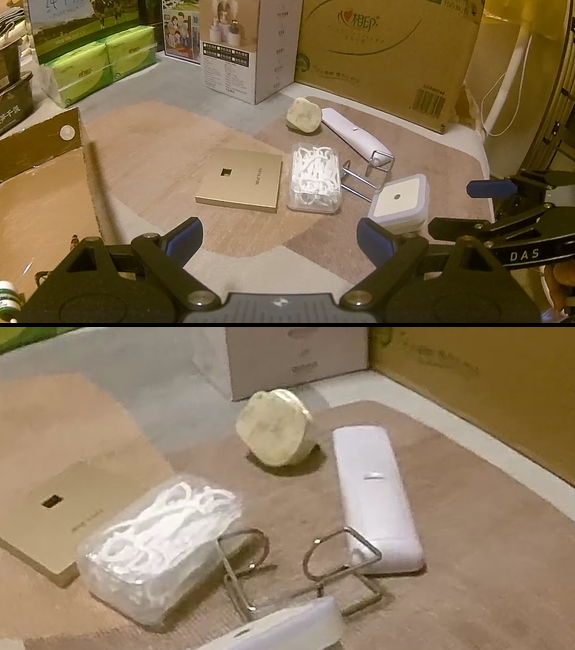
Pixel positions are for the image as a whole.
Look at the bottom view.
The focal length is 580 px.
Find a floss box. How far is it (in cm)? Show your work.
Position in the image: (162, 546)
Opposite edges: (104, 602), (220, 488)
Apparent size = √((220 - 104)² + (602 - 488)²) = 163 px
Actual size ≈ 8.6 cm
Distance = focal length × actual size / apparent size = 580 × 8.6 / 163 = 30.6 cm
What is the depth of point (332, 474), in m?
0.370
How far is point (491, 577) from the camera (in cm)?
28.8
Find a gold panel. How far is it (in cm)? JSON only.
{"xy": [57, 516], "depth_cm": 34.0}
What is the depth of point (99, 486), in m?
0.362
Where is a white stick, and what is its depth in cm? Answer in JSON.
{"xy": [374, 496], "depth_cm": 31.9}
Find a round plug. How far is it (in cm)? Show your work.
Position in the image: (273, 430)
Opposite edges: (253, 394), (300, 463)
Apparent size = √((300 - 253)² + (463 - 394)²) = 83 px
Actual size ≈ 5.5 cm
Distance = focal length × actual size / apparent size = 580 × 5.5 / 83 = 38.4 cm
